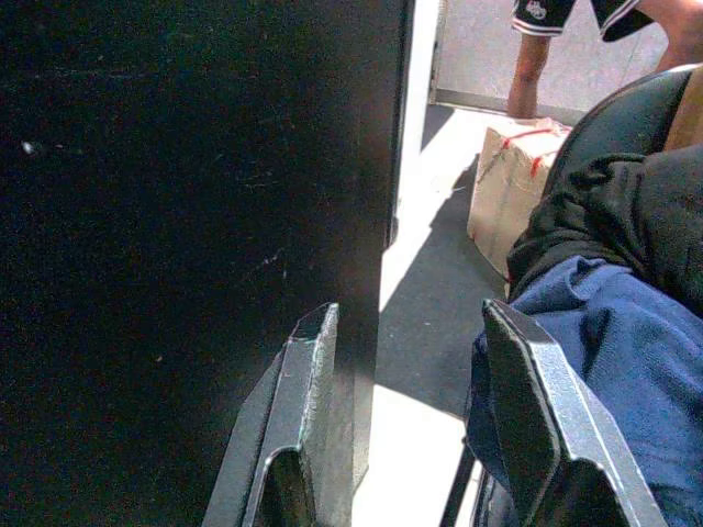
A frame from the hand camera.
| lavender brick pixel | No lavender brick in view |
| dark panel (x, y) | (x=188, y=220) |
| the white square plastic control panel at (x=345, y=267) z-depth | Not in the image |
